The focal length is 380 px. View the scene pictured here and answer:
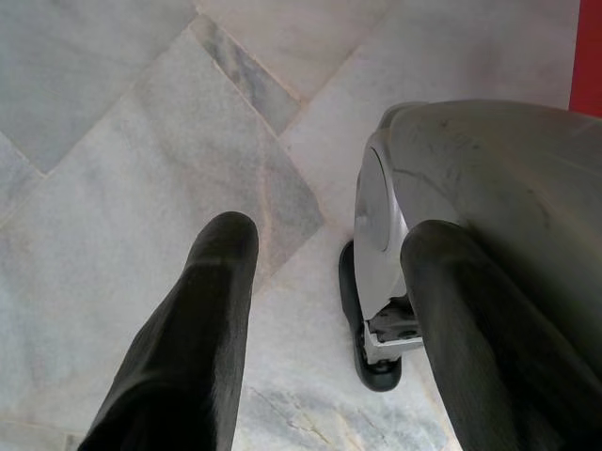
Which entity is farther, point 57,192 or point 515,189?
point 57,192

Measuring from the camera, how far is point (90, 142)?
1.824 ft

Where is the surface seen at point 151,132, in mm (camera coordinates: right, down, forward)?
(-217, -136, 552)

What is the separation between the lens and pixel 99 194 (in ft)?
1.825

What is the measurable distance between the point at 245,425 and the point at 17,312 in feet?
1.220

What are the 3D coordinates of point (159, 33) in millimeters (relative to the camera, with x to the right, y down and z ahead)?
(-206, -278, 550)

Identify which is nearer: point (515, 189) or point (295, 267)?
point (515, 189)

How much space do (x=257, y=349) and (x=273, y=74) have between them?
387 mm

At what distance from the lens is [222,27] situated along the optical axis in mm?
545

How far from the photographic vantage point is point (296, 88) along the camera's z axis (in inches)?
21.22

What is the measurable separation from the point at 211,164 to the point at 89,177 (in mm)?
179

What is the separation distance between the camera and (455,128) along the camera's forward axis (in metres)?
0.113

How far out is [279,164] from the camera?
54.1cm

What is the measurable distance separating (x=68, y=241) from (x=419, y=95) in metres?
0.541

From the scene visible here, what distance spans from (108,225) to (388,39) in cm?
47.6

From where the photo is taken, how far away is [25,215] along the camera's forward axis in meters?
0.562

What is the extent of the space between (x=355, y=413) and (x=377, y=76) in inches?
18.54

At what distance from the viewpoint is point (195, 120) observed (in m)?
0.548

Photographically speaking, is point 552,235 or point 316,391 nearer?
point 552,235

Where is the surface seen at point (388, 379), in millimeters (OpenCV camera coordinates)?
(115, 204, 515)

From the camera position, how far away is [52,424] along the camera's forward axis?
0.562 metres
